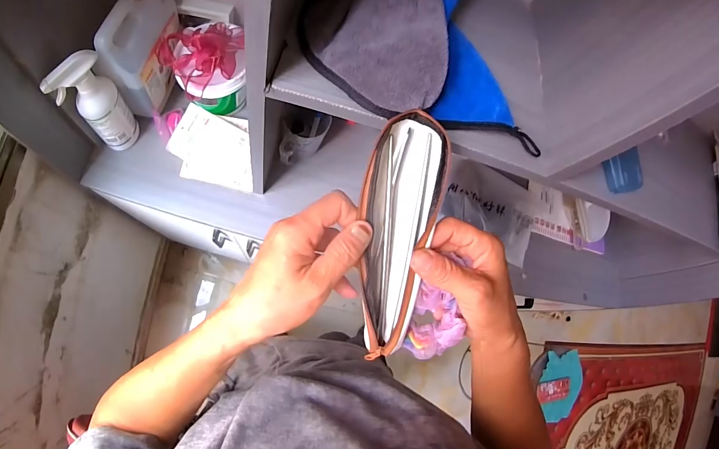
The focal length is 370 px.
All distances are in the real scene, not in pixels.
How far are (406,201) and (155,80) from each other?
442 millimetres

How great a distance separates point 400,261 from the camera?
296mm

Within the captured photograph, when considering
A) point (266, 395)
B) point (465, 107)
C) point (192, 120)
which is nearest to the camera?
point (266, 395)

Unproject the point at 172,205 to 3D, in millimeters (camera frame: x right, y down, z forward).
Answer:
(-304, -25, 548)

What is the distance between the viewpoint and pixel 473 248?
29.2 cm

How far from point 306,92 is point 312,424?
261 mm

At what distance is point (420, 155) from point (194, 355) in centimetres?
23.3

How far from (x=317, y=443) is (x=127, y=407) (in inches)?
6.59

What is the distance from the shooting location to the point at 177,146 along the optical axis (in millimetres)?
534

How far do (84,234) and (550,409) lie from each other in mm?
1371

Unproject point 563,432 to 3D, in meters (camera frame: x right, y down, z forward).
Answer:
(0.970, 1.020, 1.365)

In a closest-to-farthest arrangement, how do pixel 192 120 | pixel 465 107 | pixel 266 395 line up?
1. pixel 266 395
2. pixel 465 107
3. pixel 192 120

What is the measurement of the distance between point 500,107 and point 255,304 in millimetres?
262

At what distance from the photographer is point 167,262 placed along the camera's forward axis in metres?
1.174

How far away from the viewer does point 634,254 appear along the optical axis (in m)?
0.747

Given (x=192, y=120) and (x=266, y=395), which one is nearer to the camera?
(x=266, y=395)

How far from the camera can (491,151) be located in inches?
12.46

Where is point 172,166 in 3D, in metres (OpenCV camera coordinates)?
(-0.304, -0.089, 0.540)

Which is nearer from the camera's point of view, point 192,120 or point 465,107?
point 465,107

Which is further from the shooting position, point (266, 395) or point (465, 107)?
point (465, 107)

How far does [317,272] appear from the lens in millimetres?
244

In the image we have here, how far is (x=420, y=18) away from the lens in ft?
0.830

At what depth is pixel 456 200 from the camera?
0.620 meters
